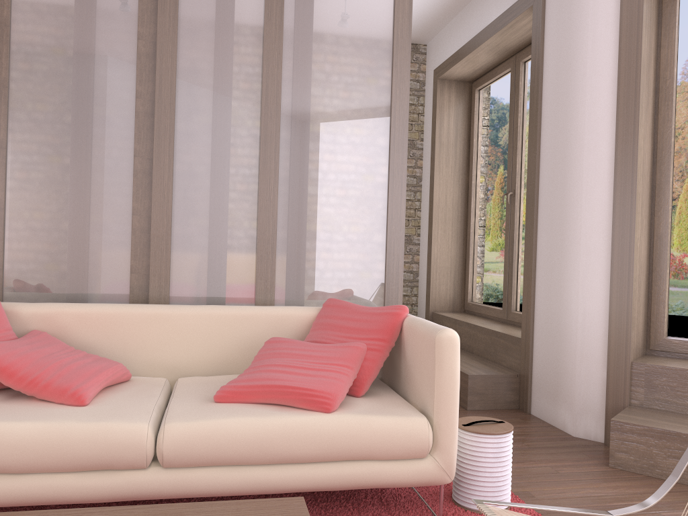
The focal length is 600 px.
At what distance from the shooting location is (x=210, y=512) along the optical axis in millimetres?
1441

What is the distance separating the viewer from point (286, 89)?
10.3 ft

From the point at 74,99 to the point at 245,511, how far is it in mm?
2384

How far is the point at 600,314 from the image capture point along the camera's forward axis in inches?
134

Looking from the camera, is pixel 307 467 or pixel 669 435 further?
pixel 669 435

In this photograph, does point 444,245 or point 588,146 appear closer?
point 588,146

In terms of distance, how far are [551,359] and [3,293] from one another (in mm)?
3129

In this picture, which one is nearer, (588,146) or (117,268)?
(117,268)

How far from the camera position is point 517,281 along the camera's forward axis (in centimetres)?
488

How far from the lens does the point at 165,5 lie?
304 cm

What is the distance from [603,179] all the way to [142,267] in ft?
8.50

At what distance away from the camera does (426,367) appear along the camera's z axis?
7.63ft

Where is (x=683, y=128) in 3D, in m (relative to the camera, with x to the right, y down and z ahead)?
(1.98, -0.75, 3.48)

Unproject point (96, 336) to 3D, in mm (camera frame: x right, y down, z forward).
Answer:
(-1129, 360, 2716)

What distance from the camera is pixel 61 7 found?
2990 millimetres

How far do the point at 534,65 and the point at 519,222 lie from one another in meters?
1.33

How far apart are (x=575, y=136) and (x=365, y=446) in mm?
2384

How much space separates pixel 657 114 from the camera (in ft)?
11.7

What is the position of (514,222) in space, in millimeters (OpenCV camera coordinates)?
(1408, -297, 4927)

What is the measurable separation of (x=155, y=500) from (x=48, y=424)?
0.63 metres

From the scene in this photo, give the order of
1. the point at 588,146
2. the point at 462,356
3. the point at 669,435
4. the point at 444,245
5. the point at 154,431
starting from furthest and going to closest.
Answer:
the point at 444,245, the point at 462,356, the point at 588,146, the point at 669,435, the point at 154,431

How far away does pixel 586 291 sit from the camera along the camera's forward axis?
11.3ft

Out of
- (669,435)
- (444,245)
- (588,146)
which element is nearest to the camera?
(669,435)
